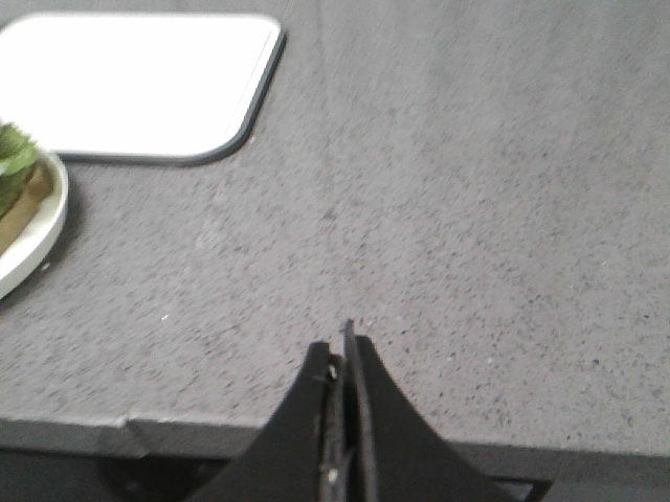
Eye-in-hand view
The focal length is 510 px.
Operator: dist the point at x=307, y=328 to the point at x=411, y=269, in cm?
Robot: 7.4 centimeters
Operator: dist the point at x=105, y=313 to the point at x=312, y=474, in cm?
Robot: 26.7 centimeters
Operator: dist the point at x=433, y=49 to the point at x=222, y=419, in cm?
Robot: 39.6 centimeters
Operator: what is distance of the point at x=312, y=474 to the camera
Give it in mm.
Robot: 66 millimeters
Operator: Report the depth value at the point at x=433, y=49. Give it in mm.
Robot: 499 millimeters
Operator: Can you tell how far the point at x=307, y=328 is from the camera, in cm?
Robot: 28.5 centimeters
